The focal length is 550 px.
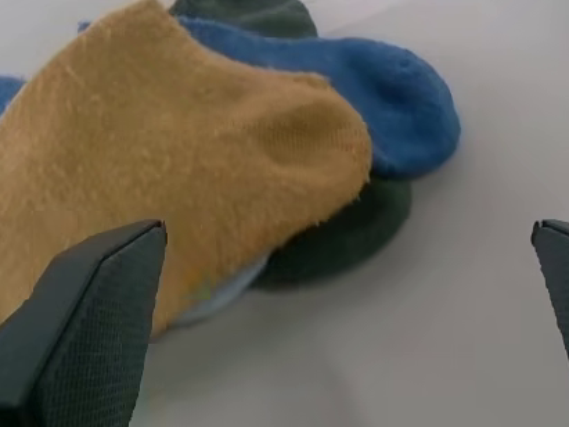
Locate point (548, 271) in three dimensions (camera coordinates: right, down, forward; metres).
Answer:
(0.049, 0.011, 0.099)

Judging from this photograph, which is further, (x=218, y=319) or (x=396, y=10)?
(x=396, y=10)

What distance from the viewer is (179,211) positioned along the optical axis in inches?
5.58

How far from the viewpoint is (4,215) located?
13.9 cm

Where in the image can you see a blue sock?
[334,76]

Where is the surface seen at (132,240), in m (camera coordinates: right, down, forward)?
(-0.024, 0.004, 0.088)

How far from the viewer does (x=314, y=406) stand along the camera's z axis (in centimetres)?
14.7

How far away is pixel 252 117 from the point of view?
157mm

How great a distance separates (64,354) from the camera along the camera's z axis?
0.063 meters

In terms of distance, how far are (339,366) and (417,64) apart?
11.9 cm

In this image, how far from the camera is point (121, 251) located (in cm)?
8.2

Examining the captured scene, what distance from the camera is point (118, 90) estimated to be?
149 millimetres

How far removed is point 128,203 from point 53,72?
42mm

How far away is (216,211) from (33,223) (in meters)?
0.045

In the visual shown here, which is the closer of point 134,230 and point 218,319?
point 134,230

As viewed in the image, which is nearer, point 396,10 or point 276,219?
point 276,219

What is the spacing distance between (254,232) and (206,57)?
0.058 m

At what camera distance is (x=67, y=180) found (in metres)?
0.140
